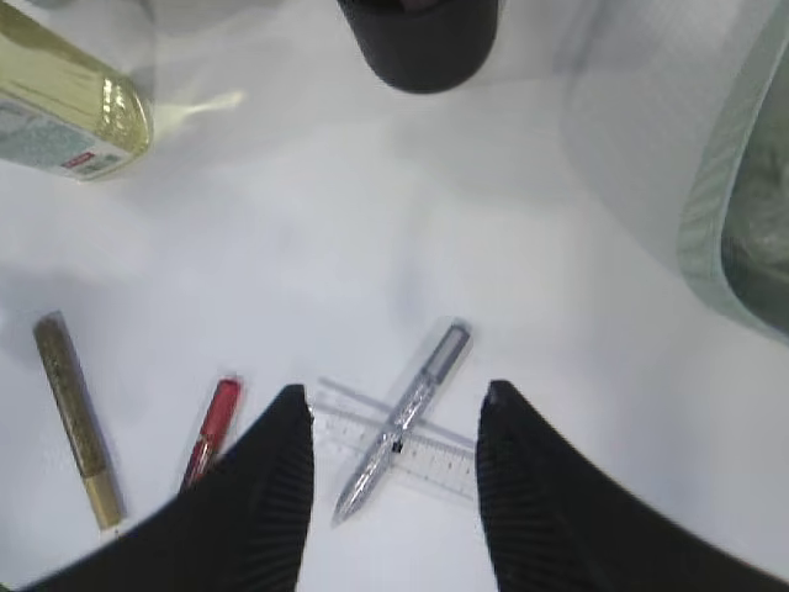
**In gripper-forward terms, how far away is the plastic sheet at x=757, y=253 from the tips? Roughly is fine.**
Around 7 inches.

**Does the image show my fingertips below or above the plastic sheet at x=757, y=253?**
Below.

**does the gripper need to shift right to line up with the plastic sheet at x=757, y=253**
Yes.

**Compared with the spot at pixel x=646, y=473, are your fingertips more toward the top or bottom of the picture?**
Top.

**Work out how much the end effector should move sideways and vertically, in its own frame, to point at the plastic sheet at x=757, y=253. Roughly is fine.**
Right: 7 inches, then down: 2 inches.

